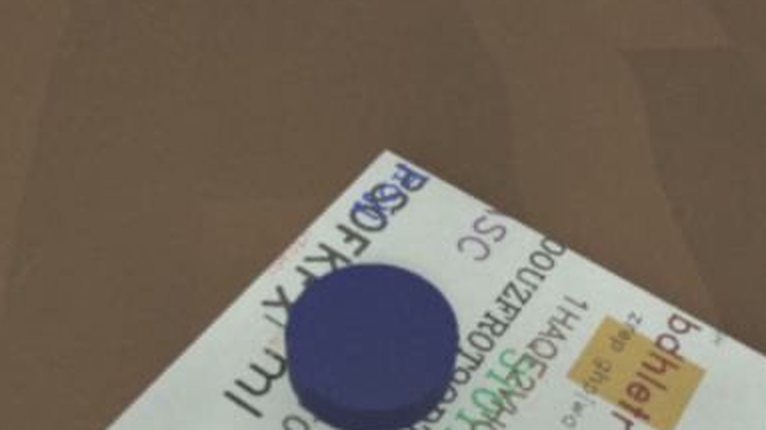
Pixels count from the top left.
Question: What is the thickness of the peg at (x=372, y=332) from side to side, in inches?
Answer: roughly 1.6 inches

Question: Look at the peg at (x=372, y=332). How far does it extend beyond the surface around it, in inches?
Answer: roughly 0.5 inches

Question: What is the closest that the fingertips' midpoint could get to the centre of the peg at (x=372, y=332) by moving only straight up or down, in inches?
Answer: roughly 3.6 inches

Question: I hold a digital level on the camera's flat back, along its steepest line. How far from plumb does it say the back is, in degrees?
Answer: roughly 50 degrees

